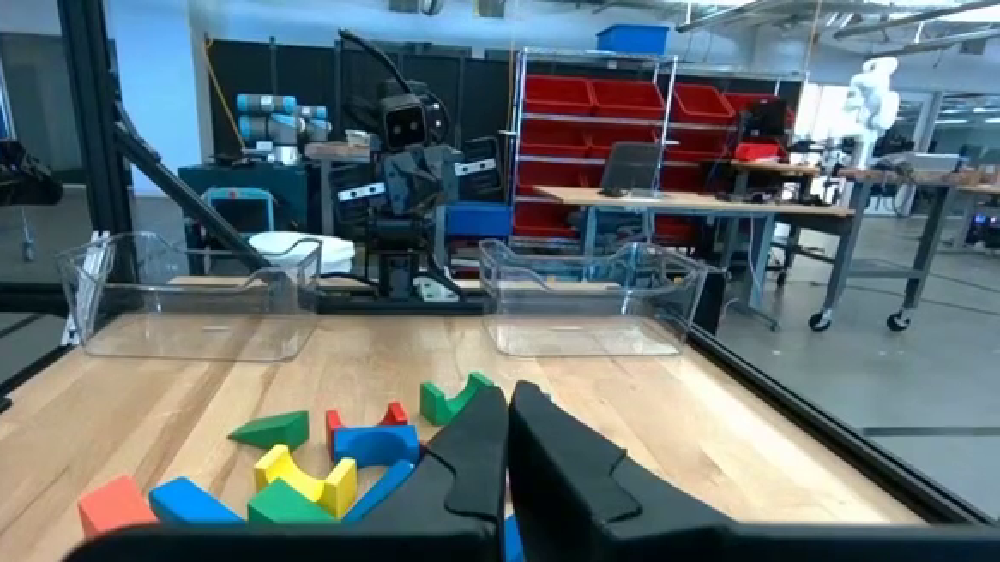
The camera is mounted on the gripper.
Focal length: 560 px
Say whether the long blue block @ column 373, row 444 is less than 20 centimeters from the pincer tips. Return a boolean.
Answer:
False
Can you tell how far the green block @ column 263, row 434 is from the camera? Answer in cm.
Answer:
43.1 centimeters
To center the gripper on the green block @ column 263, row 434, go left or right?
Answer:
Left
